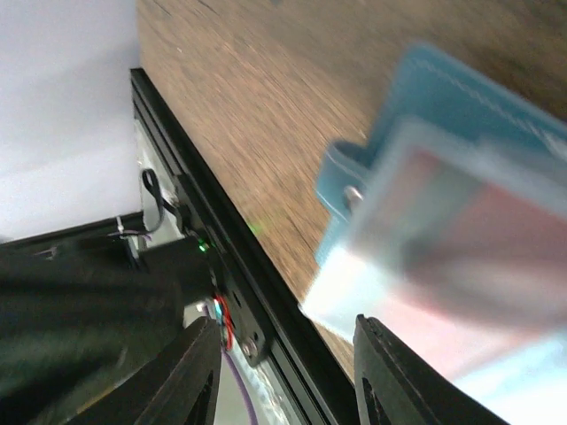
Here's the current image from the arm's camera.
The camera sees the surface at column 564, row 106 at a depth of 8.2 cm.
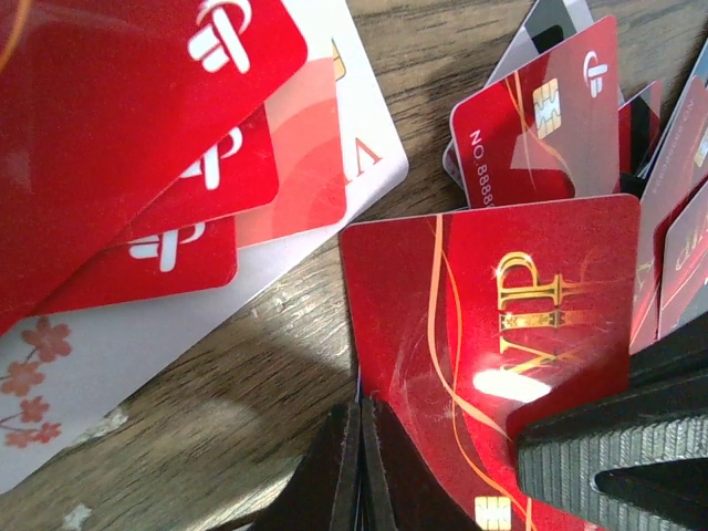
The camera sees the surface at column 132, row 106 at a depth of 5.3 cm.
